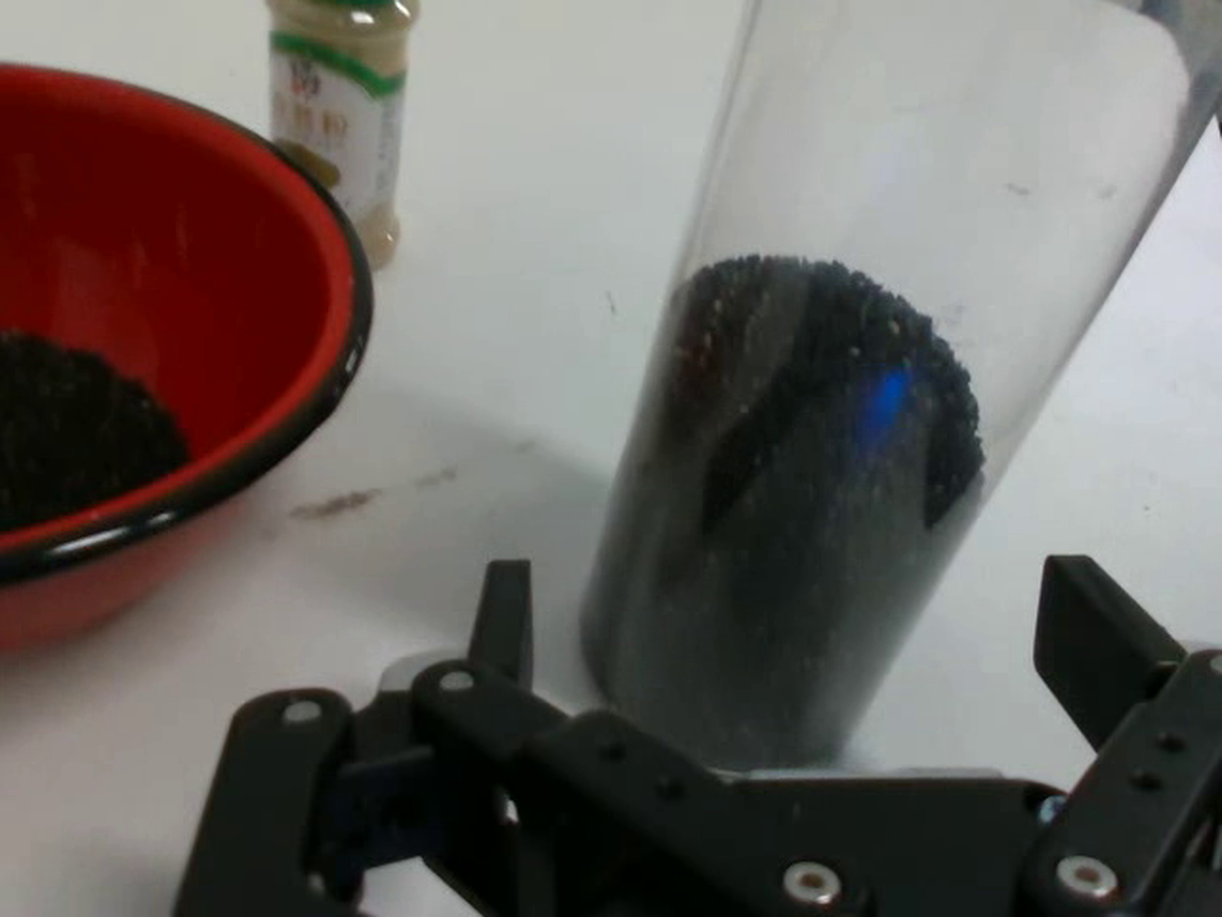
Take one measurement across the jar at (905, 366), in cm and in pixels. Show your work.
Actual size ≈ 6.2 cm
Endpoints: (669, 300), (1042, 405)
Size in the image = √((1042 - 669)² + (405 - 300)²) = 387 px
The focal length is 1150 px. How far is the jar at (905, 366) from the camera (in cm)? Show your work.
Depth = focal length · actual size / size in the image = 1150 · 6.2 / 387 = 18.4 cm
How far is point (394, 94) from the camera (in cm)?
30.1
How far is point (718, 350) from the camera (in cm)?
18.2
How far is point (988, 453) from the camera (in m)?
0.184
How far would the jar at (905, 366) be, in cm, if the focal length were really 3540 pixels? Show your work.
Depth = focal length · actual size / size in the image = 3540 · 6.2 / 387 = 56.7 cm
